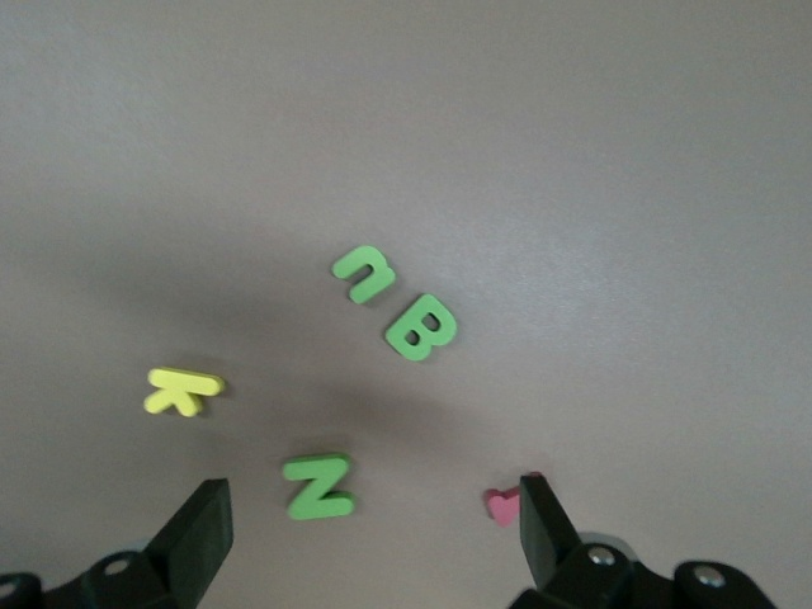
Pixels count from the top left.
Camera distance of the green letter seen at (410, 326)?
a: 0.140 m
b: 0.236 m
b
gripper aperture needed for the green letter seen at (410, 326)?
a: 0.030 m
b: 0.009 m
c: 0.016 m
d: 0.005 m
a
